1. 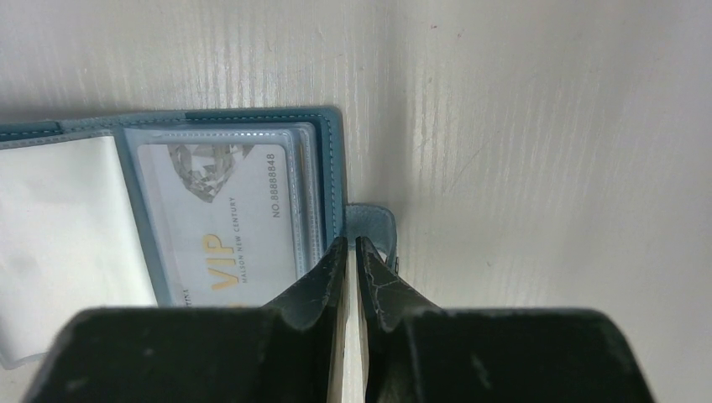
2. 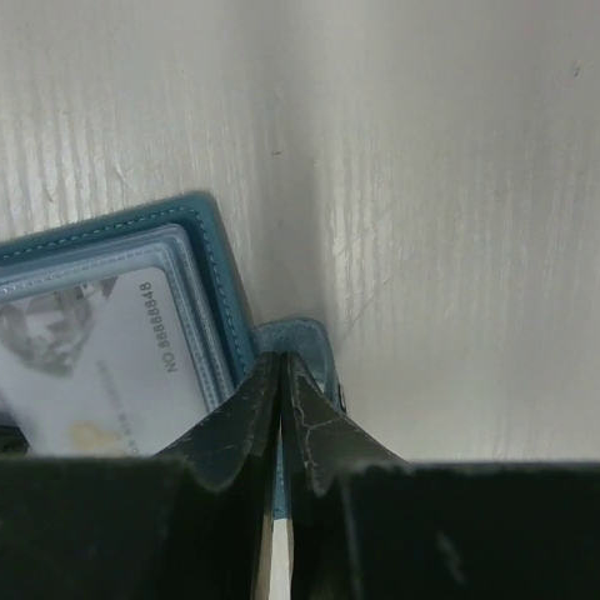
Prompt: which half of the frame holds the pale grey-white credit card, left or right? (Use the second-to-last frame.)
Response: left

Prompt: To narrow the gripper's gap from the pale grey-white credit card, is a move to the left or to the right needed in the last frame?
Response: left

